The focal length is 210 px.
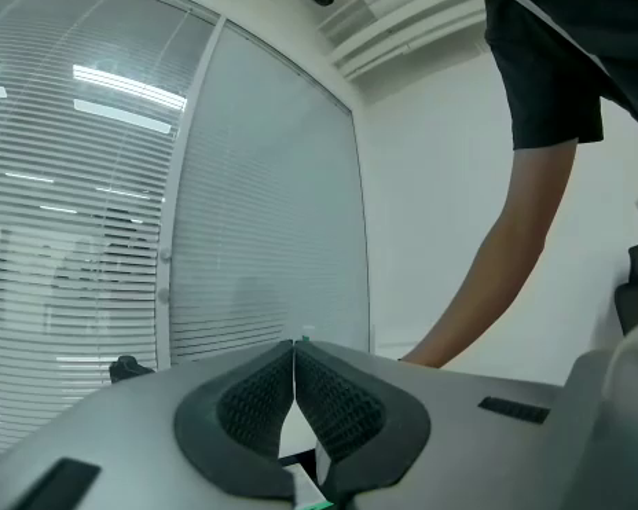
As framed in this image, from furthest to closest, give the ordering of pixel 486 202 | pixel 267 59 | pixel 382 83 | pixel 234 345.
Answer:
pixel 382 83, pixel 486 202, pixel 267 59, pixel 234 345

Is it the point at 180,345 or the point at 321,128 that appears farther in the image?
the point at 321,128

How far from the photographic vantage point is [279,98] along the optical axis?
32.32 inches

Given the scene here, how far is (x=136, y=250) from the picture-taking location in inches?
16.88

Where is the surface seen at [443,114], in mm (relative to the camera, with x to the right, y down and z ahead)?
(815, -874, 1079)

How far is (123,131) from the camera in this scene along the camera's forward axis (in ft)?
1.246

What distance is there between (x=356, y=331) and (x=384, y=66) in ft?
6.636

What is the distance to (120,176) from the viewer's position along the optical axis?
1.278ft

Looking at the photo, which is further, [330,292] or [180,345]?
[330,292]

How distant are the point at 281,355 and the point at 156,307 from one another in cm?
56.1

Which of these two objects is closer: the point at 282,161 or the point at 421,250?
the point at 282,161

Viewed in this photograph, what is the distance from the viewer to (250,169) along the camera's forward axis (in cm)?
70.6

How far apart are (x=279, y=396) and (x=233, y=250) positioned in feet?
2.042

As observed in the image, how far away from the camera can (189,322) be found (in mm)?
528

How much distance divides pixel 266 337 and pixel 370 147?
1.374m

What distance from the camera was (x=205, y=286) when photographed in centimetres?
57.3

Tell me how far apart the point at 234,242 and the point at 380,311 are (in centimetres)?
99.3

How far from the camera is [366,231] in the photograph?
1246 millimetres

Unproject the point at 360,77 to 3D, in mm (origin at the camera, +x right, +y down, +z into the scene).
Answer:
(407, -1534, 1464)

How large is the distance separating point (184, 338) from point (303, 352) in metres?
0.601

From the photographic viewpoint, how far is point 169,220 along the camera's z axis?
0.491 metres

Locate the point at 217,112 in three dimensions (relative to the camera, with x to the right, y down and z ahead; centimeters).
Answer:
(-35.8, -52.5, 60.5)

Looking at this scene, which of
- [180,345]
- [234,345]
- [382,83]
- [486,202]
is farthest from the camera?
[382,83]
